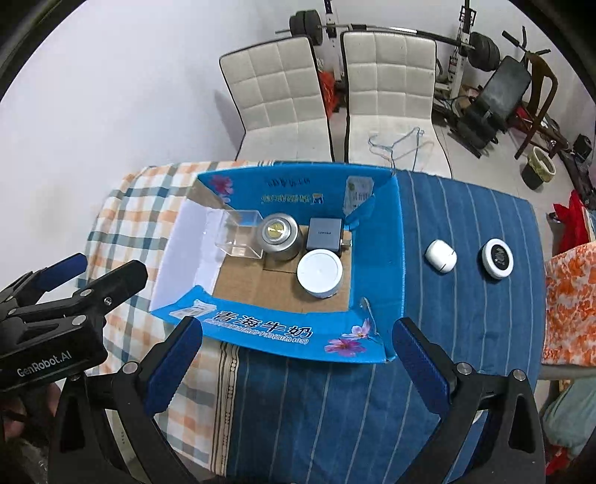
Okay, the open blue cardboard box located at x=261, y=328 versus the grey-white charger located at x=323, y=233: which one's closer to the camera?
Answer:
The open blue cardboard box, by the look of it.
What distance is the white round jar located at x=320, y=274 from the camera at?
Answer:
Depth: 0.339 m.
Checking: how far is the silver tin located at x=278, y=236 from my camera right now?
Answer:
0.361 m, roughly.
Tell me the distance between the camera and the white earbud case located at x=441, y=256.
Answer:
About 0.332 m from the camera.
